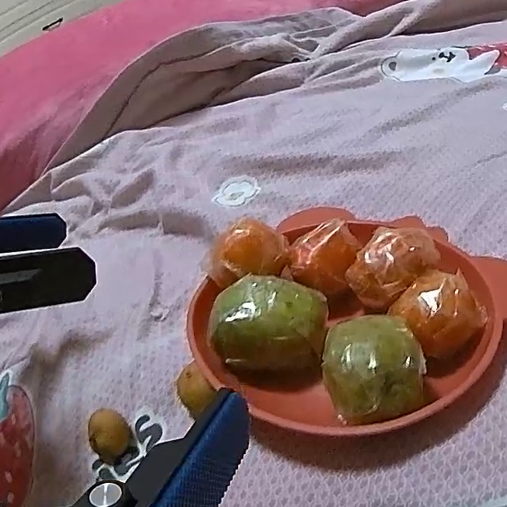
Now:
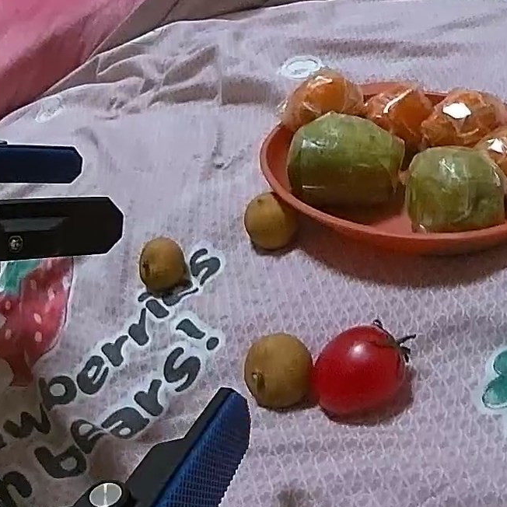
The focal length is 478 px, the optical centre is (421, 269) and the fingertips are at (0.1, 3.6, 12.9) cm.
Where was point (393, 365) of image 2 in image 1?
out of view
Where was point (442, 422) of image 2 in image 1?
out of view
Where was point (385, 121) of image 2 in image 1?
[308, 273]
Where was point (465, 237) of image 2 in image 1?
[378, 429]
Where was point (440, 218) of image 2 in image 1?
[351, 410]
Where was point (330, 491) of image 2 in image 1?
out of view
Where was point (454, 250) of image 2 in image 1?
[371, 435]
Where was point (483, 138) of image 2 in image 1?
[408, 288]
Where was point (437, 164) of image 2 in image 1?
[343, 353]
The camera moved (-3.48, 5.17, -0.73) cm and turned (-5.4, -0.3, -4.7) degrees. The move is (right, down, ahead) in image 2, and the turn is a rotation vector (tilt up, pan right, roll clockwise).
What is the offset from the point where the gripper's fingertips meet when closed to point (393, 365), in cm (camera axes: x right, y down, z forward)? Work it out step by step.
Same point in image 1: out of view, so can't triangulate
Depth ≈ 15.5 cm
Right of the camera = (x − centre x) × depth / focal length = (393 − 421) × 15.5 / 478 = -0.9 cm
Down from the camera = (y − centre y) × depth / focal length = (365 − 269) × 15.5 / 478 = 3.1 cm
From the fingertips = (right, down, depth) − fingertips = (-0.9, 3.1, 15.5) − (0.1, 3.6, 12.9) = (-1.0, -0.5, 2.6) cm
Would closing now pinch that exact spot? no
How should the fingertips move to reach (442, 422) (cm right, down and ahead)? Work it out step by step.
Same point in image 1: out of view, so can't triangulate
Depth ≈ 15.0 cm
Right of the camera ≈ 0.7 cm
Down from the camera ≈ 5.0 cm
From the fingertips = (right, down, depth) − fingertips = (0.7, 5.0, 15.0) − (0.1, 3.6, 12.9) = (0.6, 1.4, 2.1) cm
Would closing now pinch that exact spot? no
